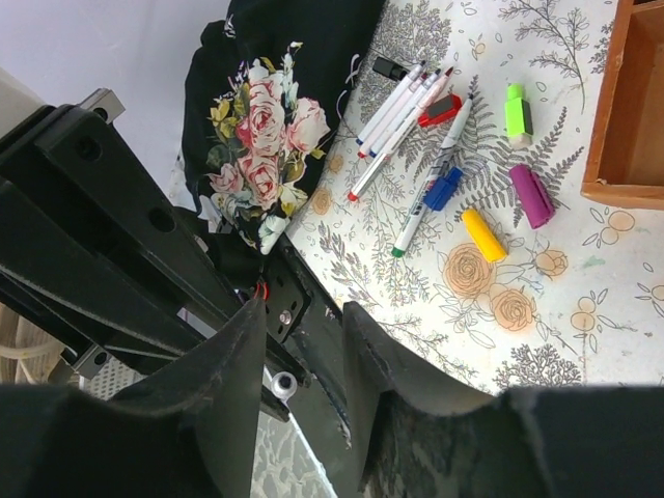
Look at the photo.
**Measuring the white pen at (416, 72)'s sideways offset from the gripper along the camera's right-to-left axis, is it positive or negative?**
negative

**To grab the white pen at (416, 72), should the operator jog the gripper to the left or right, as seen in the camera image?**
right

